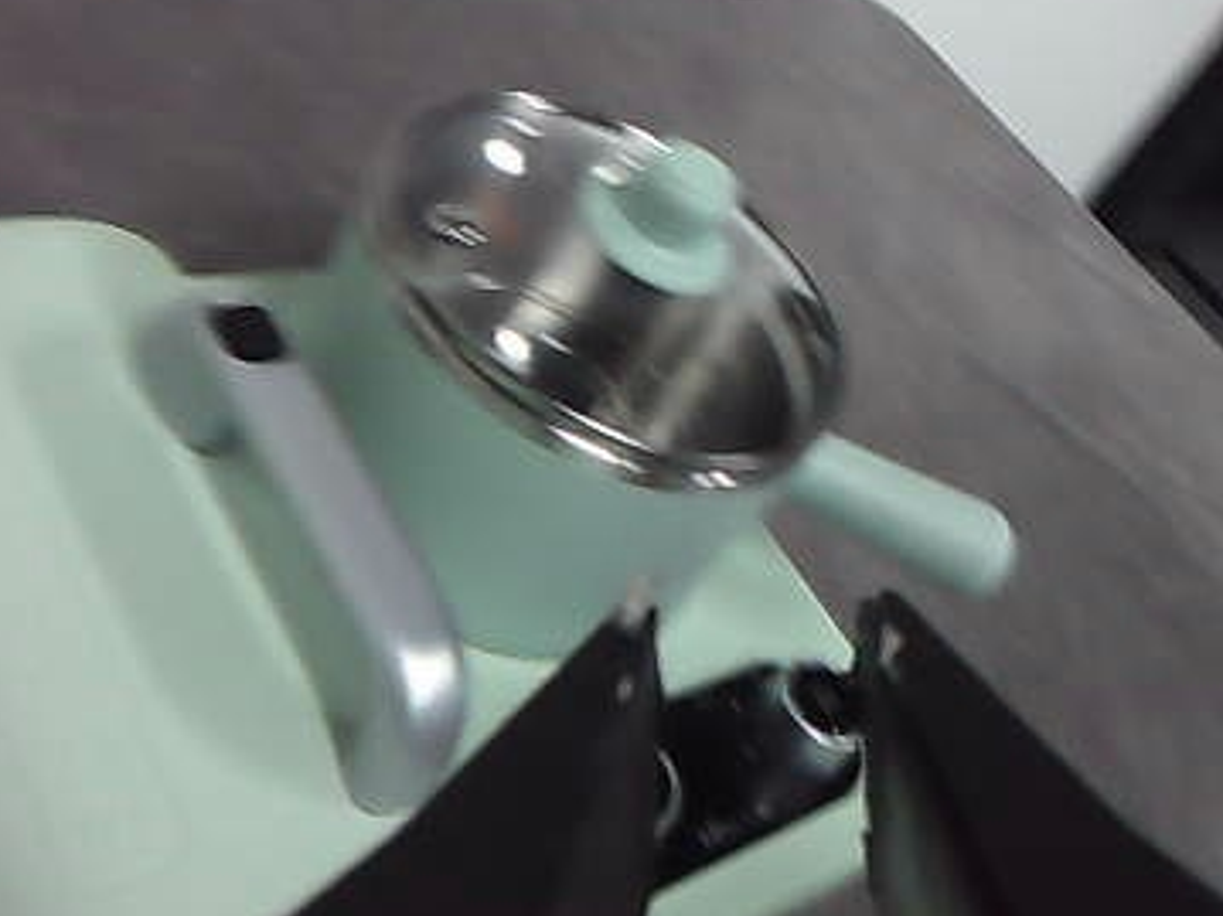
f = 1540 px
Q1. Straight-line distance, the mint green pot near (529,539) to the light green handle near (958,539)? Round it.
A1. 15 centimetres

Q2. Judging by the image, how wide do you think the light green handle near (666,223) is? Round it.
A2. 4 centimetres

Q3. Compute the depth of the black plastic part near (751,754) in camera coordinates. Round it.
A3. 47 centimetres

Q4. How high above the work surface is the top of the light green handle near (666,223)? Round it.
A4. 18 centimetres

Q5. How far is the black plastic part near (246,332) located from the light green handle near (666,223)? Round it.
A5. 12 centimetres

